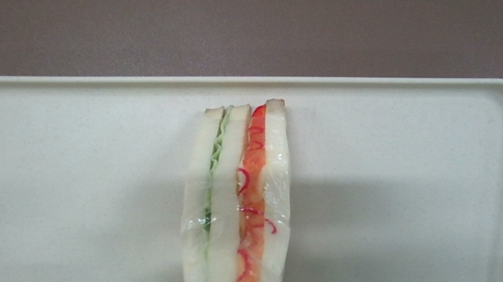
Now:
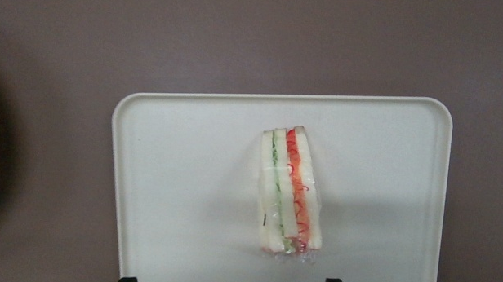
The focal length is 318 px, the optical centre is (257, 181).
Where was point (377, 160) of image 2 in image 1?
[412, 188]
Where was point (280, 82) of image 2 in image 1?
[241, 55]
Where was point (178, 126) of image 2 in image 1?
[60, 138]
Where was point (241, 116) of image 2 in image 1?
[173, 118]
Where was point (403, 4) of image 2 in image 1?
out of view
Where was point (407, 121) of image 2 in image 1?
[460, 119]
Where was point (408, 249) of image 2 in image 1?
out of view
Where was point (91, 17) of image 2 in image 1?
out of view
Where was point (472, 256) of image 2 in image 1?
out of view
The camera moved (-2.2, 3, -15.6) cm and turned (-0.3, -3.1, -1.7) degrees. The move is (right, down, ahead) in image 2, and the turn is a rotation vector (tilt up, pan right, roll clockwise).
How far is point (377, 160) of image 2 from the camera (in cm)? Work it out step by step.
In image 1: (412, 188)
Lens distortion: small
Without the rotation = (412, 188) rotated by (0.3, 3.1, 1.7) degrees = (434, 191)
Parallax in x = 434 - 377 = 57 px
Pixels from centre = 434 - 257 = 177 px
Depth = (focal length * move right - pixels from centre * move ahead) / parallax = (318 * (-2.2) - 177 * (-15.6)) / 57 = (-699.6 - (-2761.2)) / 57 = 2061.6 / 57 = 36.2 cm
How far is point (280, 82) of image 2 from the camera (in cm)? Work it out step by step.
In image 1: (241, 55)
Lens distortion: small
Without the rotation = (241, 55) rotated by (0.3, 3.1, 1.7) degrees = (262, 53)
Parallax in y = 53 - 82 = -29 px
Pixels from centre = 53 - 181 = -128 px
Depth = (focal length * move down - pixels from centre * move ahead) / parallax = (318 * 3 - (-128) * (-15.6)) / (-29) = (954 - 1996.8) / (-29) = -1042.8 / (-29) = 36.0 cm
